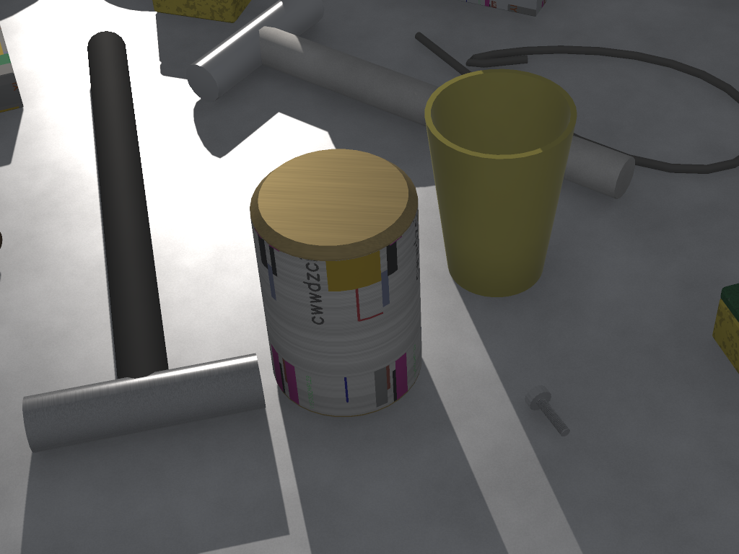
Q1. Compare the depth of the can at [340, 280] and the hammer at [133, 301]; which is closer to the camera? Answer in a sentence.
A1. For the can at [340, 280] versus the hammer at [133, 301], closer to the camera is the can.

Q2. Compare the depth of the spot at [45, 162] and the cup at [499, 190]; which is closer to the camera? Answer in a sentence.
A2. For the spot at [45, 162] versus the cup at [499, 190], closer to the camera is the cup at [499, 190].

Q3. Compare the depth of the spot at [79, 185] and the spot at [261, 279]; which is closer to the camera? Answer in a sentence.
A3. For the spot at [79, 185] versus the spot at [261, 279], closer to the camera is the spot at [261, 279].

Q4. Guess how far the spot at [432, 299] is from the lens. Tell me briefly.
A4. The depth of the spot at [432, 299] is 64.8 cm.

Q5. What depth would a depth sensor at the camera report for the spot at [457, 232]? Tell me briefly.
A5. The spot at [457, 232] sits 62.2 cm from the camera.

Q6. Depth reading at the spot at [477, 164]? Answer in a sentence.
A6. From where the picture was taken, the spot at [477, 164] is about 57.7 cm away.

